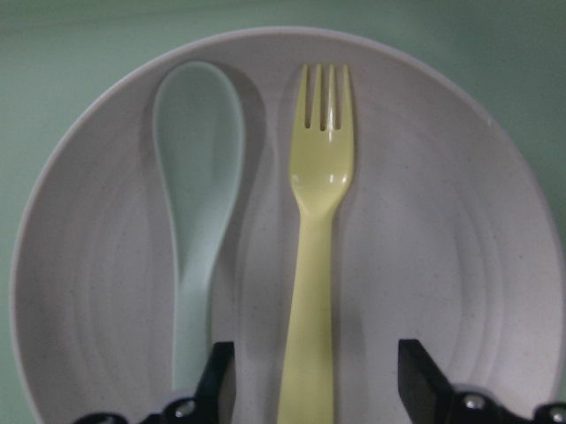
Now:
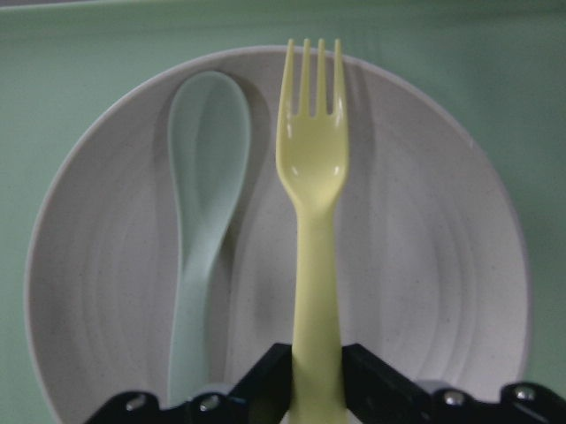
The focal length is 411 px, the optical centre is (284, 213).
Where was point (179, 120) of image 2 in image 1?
[165, 117]
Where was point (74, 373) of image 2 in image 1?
[72, 398]
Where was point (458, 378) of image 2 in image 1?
[488, 378]
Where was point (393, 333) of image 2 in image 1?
[414, 333]
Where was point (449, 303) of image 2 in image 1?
[473, 297]
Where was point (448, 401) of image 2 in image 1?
on the gripper
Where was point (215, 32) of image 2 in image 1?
[198, 18]
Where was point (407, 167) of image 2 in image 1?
[418, 152]
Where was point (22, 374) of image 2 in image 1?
[18, 400]
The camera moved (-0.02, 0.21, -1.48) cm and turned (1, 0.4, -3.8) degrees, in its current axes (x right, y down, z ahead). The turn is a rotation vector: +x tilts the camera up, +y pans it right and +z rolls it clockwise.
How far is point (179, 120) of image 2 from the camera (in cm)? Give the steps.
In image 1: (165, 117)
Lens distortion: small
Without the rotation = (165, 117) rotated by (-1, -0.4, 3.8) degrees = (169, 117)
Disparity in x = 169 - 179 = -10 px
Pixels from centre = 169 - 284 = -115 px
Depth = (focal length * move right - pixels from centre * move ahead) / disparity = (411 * (-0.02) - (-115) * (-1.48)) / (-10) = (-8.22 - 170.2) / (-10) = -178.42 / (-10) = 17.8 cm
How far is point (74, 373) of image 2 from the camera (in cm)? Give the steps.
In image 1: (72, 398)
Lens distortion: small
Without the rotation = (72, 398) rotated by (-1, -0.4, 3.8) degrees = (54, 393)
Disparity in x = 54 - 74 = -20 px
Pixels from centre = 54 - 284 = -230 px
Depth = (focal length * move right - pixels from centre * move ahead) / disparity = (411 * (-0.02) - (-230) * (-1.48)) / (-20) = (-8.22 - 340.4) / (-20) = -348.62 / (-20) = 17.4 cm
